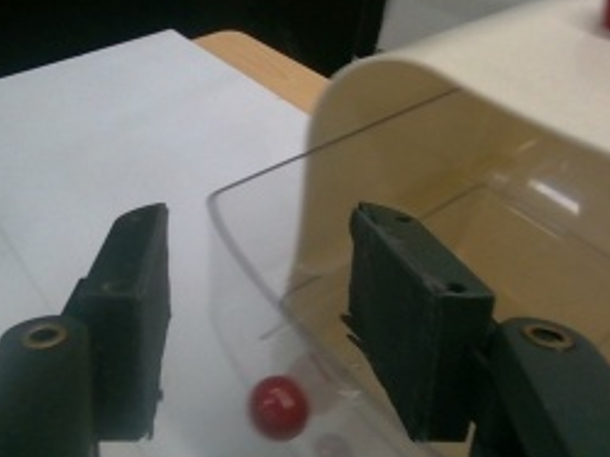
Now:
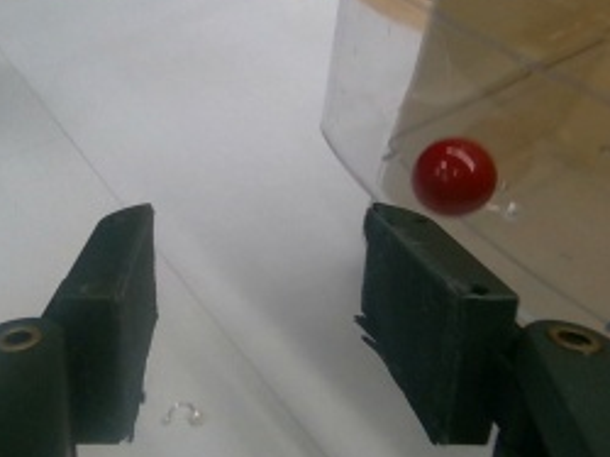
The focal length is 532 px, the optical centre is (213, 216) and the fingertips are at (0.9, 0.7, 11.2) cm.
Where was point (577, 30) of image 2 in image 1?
[448, 188]
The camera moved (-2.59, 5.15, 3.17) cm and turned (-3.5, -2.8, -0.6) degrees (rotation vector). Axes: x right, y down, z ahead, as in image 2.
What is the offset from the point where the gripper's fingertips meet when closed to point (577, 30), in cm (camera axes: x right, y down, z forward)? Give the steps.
Same point in image 1: (448, 188)
Lens distortion: small
With the camera's turn undone = (448, 188) rotated by (3.5, 2.8, 0.6) degrees = (482, 157)
Disparity in y = 157 - 30 = 127 px
Pixels from centre = 157 - 216 = -59 px
Depth = (focal length · move down - pixels from centre · move ahead) / disparity = (532 · 5.15 - (-59) · 3.17) / 127 = (2739.8 - (-187.03)) / 127 = 2926.83 / 127 = 23.0 cm
Right of the camera ≈ 15.8 cm
Down from the camera ≈ -8.2 cm
From the fingertips = (right, down, depth) - fingertips = (15.8, -8.2, 23.0) - (0.9, 0.7, 11.2) = (14.9, -8.9, 11.8) cm
Is that point where the fingertips would close? no
